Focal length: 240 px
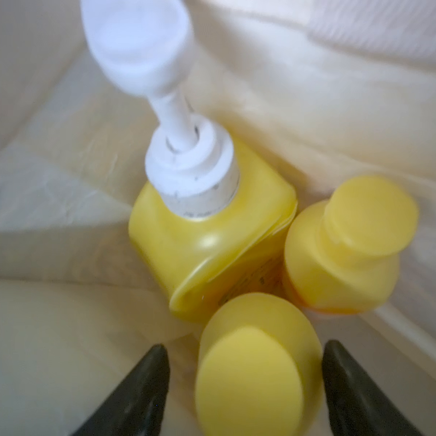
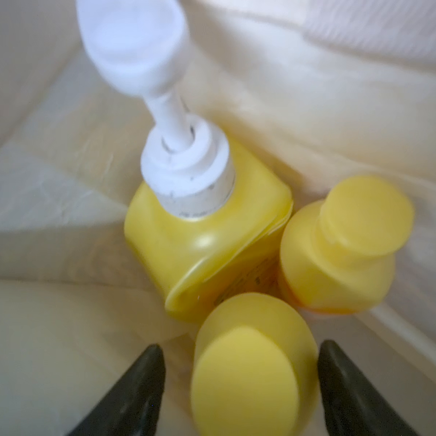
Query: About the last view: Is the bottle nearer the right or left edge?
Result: Right.
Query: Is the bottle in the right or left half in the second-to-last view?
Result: Right.
